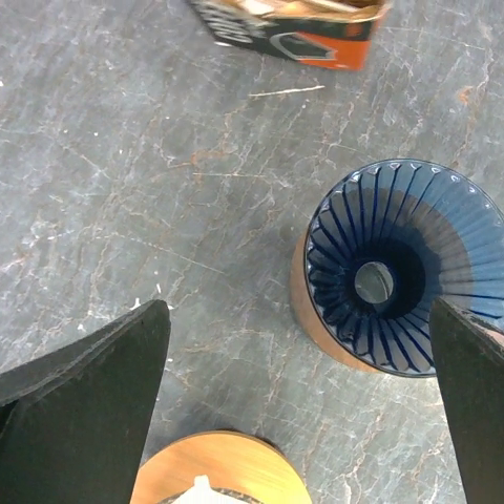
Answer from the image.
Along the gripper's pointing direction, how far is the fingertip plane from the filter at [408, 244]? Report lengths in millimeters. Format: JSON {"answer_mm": 80}
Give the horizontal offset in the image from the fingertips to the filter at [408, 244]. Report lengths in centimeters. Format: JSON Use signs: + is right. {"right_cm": 6.0}
